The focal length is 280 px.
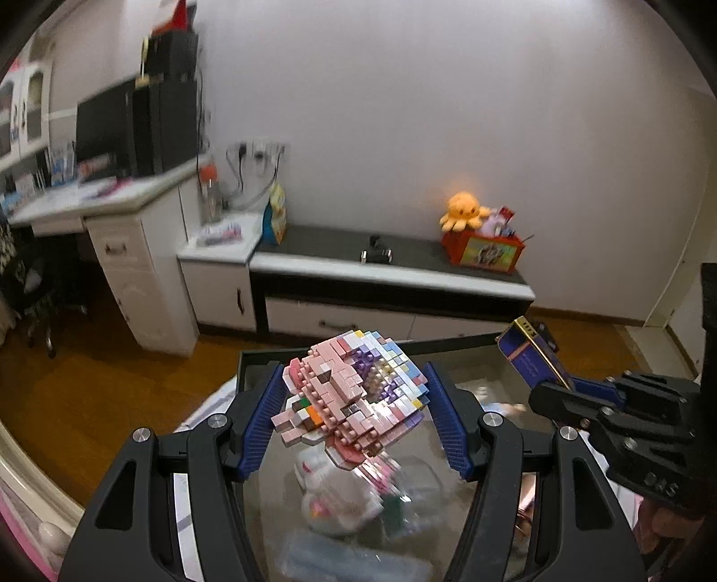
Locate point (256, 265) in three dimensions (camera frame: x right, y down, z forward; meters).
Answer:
(-0.342, -0.105, 0.950)

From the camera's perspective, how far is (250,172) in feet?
3.494

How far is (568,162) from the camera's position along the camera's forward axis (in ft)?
3.151

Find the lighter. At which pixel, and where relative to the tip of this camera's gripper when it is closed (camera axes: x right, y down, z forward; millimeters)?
(533, 354), offset (104, -1, -1)

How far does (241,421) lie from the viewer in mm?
79

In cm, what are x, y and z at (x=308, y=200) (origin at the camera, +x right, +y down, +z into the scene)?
(-19.2, -41.7, 117.2)

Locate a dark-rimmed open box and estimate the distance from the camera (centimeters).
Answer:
[244, 363], 21.5 centimeters

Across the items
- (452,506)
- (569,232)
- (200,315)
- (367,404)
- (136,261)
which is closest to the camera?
(367,404)

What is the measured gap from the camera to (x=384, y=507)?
0.446ft

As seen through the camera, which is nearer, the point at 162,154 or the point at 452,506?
the point at 452,506

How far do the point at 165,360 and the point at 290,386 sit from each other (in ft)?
4.055

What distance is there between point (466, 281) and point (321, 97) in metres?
0.939

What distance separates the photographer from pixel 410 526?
124mm

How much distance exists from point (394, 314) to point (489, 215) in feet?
1.911

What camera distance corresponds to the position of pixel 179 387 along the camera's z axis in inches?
36.57

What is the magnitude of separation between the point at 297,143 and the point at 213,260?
58.2cm

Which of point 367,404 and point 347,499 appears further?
point 347,499

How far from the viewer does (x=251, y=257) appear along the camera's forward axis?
977 millimetres

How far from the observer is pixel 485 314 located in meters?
1.074
